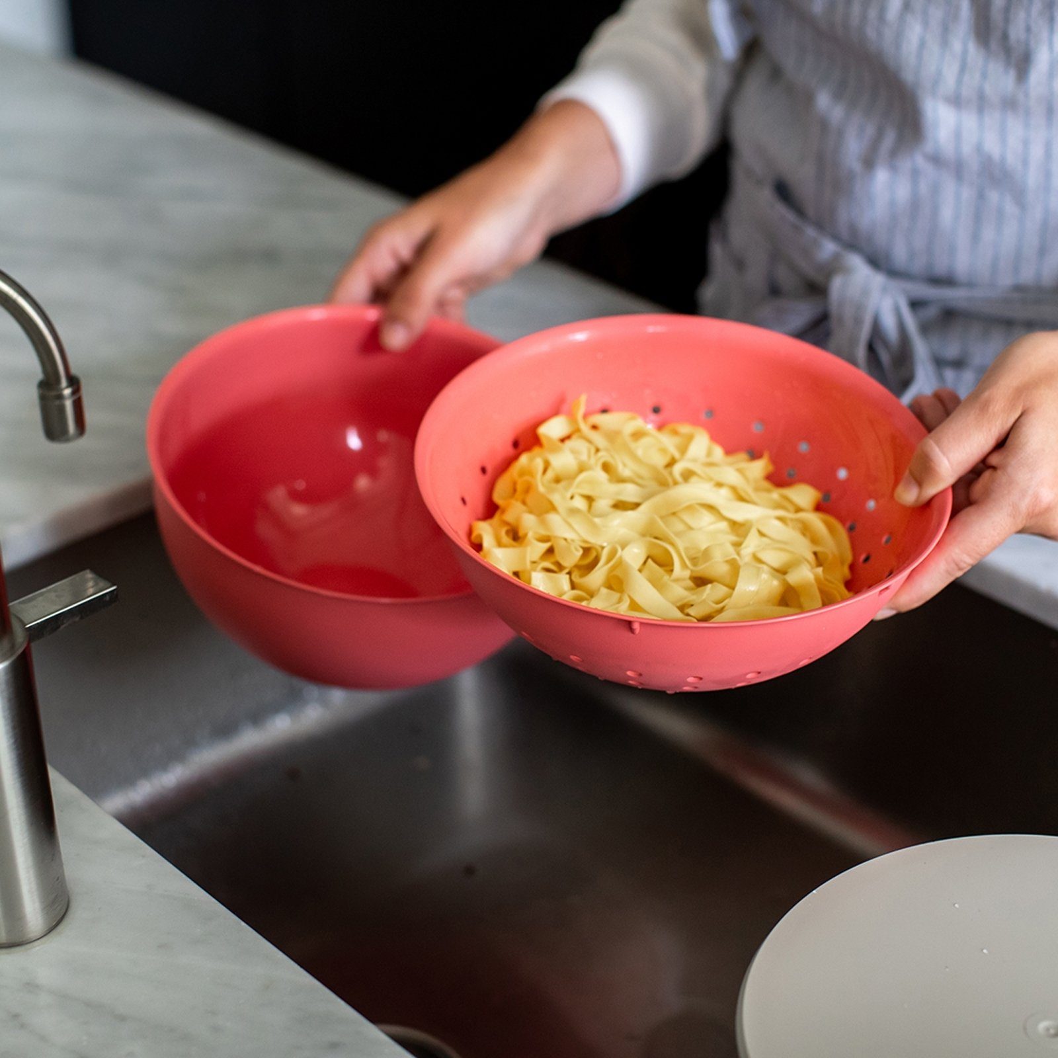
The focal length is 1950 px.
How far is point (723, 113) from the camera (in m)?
1.190
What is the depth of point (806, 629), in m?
0.742
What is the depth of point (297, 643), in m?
0.856
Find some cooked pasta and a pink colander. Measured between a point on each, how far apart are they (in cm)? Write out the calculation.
Cooked pasta: at (661, 524), depth ≈ 83.6 cm
Pink colander: at (736, 412), depth ≈ 90.6 cm
Difference across the image ≈ 6.5 cm
Depth difference = 90.6 - 83.6 = 7.0 cm
Distance = √(difference across the image² + depth difference²) = √(6.5² + 7.0²) = 9.6 cm
